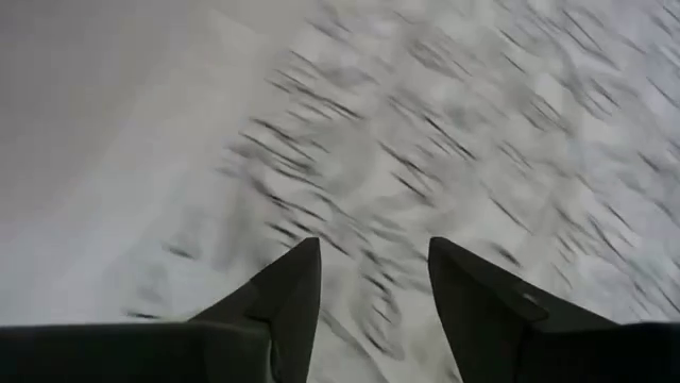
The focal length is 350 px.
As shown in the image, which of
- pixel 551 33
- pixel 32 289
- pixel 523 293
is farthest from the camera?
pixel 551 33

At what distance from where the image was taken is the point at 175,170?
178 millimetres

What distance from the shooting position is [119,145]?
175mm

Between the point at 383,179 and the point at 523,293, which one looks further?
the point at 383,179

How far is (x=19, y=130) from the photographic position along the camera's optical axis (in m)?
0.17

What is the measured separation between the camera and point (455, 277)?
85mm

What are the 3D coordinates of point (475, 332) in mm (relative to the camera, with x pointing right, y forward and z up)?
(30, 76, -31)

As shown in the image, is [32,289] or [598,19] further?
[598,19]

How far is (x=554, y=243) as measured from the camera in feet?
0.71

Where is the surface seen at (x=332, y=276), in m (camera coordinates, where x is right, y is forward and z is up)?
(-0.006, 0.186, -0.044)

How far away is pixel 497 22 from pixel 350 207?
0.556 feet

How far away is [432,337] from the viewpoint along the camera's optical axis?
0.19 meters

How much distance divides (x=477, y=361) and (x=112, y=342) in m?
0.07

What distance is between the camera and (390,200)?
199mm

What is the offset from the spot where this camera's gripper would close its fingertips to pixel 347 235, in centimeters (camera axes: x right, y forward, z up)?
(-0.7, 8.1, -0.4)

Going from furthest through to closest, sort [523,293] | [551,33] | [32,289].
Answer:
[551,33] > [32,289] > [523,293]

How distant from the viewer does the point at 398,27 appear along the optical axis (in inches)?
8.67

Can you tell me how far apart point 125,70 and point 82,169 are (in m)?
0.06

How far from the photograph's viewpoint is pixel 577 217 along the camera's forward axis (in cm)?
22.3

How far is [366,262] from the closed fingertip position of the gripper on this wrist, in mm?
83

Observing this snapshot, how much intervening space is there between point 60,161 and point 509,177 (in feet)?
0.82

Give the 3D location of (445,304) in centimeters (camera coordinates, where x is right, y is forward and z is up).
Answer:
(2.8, 9.2, -2.9)

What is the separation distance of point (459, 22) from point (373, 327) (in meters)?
0.20

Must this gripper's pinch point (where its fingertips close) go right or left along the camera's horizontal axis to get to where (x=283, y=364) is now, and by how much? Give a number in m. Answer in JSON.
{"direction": "left", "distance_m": 0.022}

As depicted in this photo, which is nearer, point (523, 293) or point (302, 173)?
point (523, 293)

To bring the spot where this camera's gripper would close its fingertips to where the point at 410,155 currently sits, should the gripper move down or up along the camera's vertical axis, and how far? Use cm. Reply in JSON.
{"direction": "up", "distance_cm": 4.2}

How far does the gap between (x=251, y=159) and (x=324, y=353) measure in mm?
110
